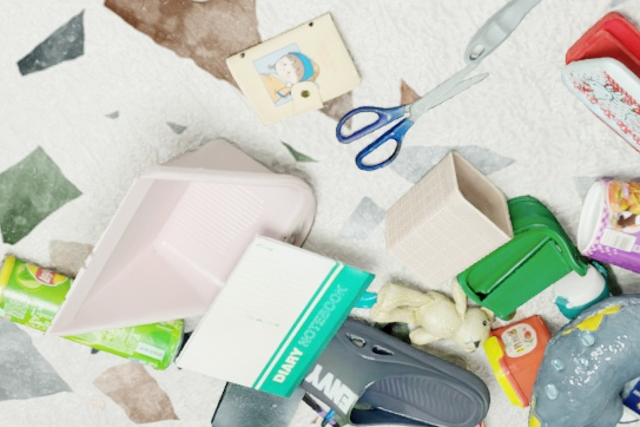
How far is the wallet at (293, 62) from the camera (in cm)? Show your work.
Endpoints: (244, 96), (348, 49)
Physical size ~ 11.5 cm
Apparent size = sqrt((348 - 244)**2 + (96 - 49)**2) = 114 px
Focal length ~ 1080 px
Distance from the camera = focal length * physical size / apparent size = 1080 * 11.5 / 114 = 108.9 cm
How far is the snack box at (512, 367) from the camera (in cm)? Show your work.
Endpoints: (525, 318), (524, 408)
Physical size ~ 10.7 cm
Apparent size = sqrt((525 - 524)**2 + (408 - 318)**2) = 90 px
Distance from the camera = focal length * physical size / apparent size = 1080 * 10.7 / 90 = 128.4 cm
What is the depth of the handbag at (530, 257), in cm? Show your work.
Endpoints: (466, 295), (561, 226)
Physical size ~ 13.2 cm
Apparent size = sqrt((561 - 466)**2 + (295 - 226)**2) = 117 px
Distance from the camera = focal length * physical size / apparent size = 1080 * 13.2 / 117 = 121.8 cm
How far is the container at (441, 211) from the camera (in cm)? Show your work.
Endpoints: (401, 267), (492, 182)
Physical size ~ 13.4 cm
Apparent size = sqrt((492 - 401)**2 + (267 - 182)**2) = 125 px
Distance from the camera = focal length * physical size / apparent size = 1080 * 13.4 / 125 = 115.8 cm
